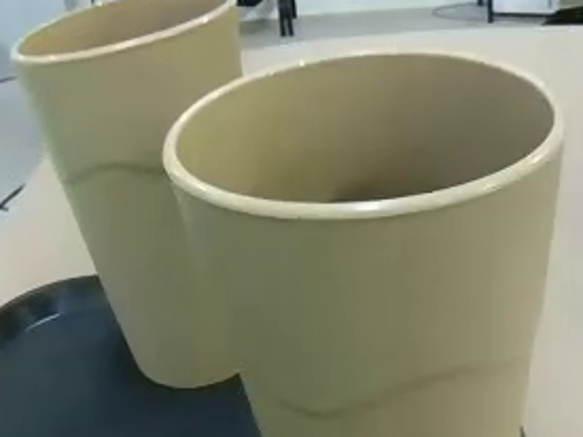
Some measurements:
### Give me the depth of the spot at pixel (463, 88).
approx. 190 millimetres

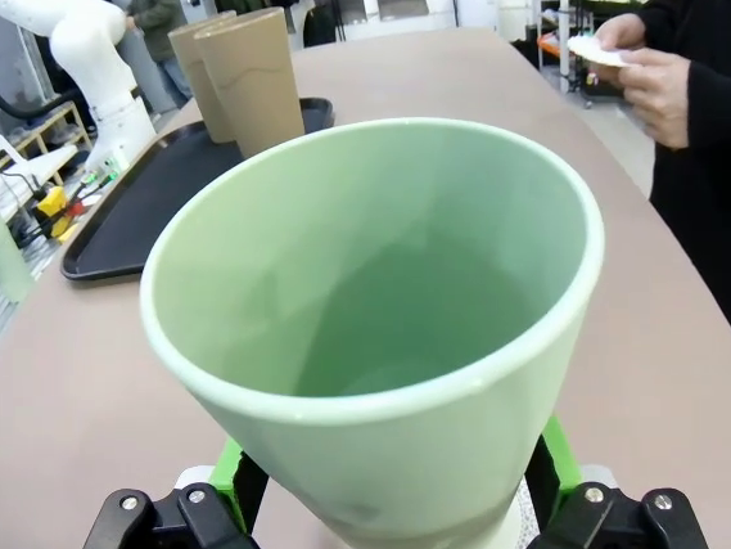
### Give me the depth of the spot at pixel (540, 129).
approx. 449 millimetres

